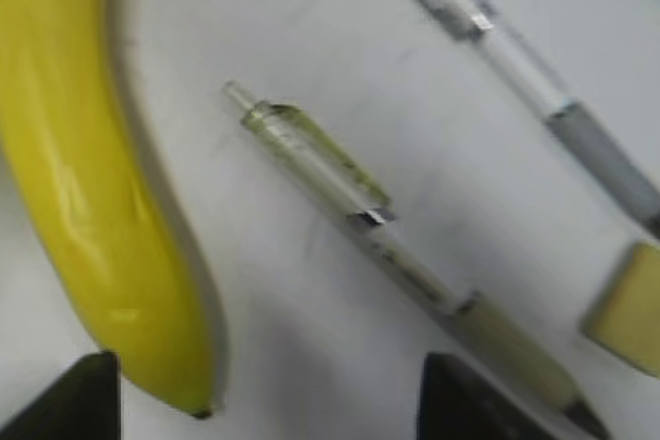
**Question:** After the banana near (66,140) and the pen near (326,170) trade places, the banana near (66,140) ends up on which side of where it started in the image, left or right?
**Answer:** right

**Question:** Measuring how far the pen near (326,170) is from the banana near (66,140), with the tape's end hooked on the pen near (326,170), which way does the tape run across the photo: left or right?
**Answer:** left

